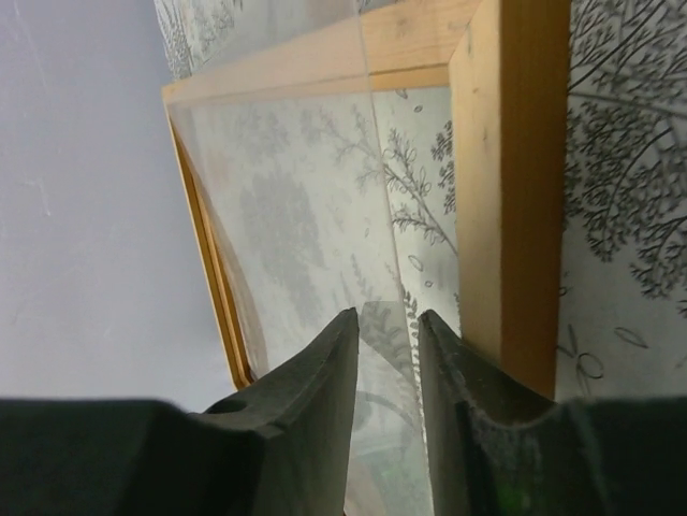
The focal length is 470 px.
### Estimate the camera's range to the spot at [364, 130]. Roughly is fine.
0.17 m

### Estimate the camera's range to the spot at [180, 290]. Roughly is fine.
0.63 m

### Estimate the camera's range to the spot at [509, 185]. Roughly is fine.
0.10 m

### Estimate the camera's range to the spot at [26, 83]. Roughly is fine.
0.49 m

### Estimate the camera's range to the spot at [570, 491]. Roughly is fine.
0.03 m

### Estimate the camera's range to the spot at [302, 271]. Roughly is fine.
0.28 m

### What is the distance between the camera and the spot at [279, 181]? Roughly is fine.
0.27 m

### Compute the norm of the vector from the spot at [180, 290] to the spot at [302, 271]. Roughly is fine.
0.40 m

